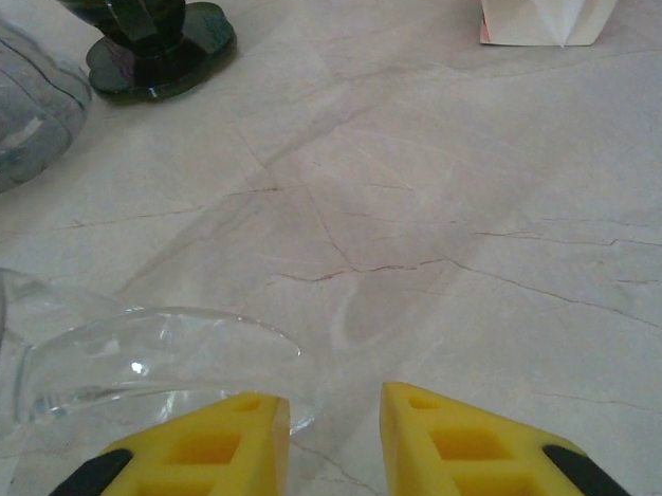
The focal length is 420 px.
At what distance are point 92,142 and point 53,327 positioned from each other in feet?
0.375

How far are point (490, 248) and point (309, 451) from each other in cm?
9.7

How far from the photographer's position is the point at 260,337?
15.2cm

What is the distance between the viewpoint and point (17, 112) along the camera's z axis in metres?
0.194

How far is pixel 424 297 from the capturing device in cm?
15.2

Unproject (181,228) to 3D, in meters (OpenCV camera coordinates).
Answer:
(-0.068, -0.009, 0.187)

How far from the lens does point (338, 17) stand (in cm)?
26.4

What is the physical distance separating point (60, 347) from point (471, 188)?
17.9cm

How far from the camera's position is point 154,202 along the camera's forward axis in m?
0.199

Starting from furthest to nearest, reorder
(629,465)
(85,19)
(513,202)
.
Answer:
(85,19)
(513,202)
(629,465)

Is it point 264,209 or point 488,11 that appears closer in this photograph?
point 264,209

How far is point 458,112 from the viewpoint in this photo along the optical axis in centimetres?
20.1

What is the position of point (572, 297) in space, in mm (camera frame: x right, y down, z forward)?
(84, 17, 144)

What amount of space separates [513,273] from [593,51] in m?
0.141

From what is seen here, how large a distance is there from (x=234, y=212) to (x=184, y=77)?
0.101 metres

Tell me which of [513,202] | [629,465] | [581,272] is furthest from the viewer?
[513,202]

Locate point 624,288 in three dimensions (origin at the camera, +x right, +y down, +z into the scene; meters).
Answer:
(0.101, 0.014, 0.143)

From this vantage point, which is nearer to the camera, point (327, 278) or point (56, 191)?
point (327, 278)

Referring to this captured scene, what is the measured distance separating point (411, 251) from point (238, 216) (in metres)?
0.078

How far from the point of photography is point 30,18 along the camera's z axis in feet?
1.094

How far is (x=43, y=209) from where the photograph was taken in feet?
0.682

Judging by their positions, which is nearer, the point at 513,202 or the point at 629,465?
the point at 629,465

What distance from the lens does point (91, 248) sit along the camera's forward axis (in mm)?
189
